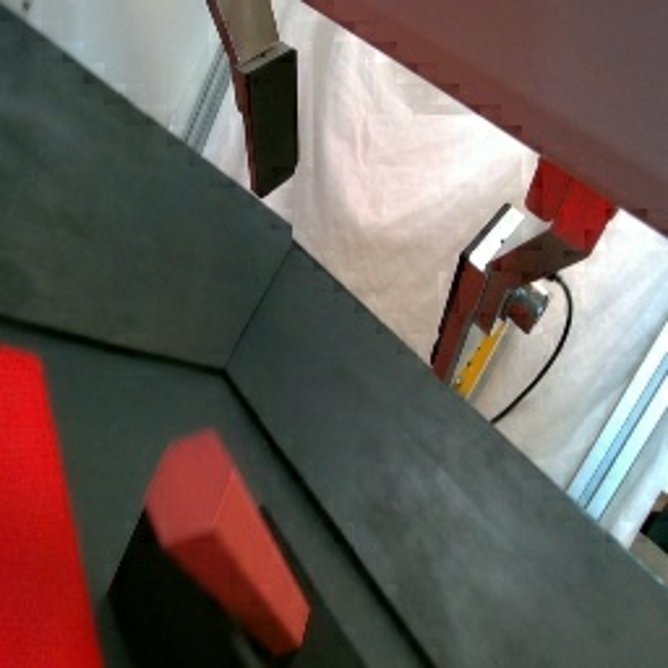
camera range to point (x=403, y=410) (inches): 18.8
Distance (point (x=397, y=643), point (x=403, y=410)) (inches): 7.4
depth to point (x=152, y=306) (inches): 17.2
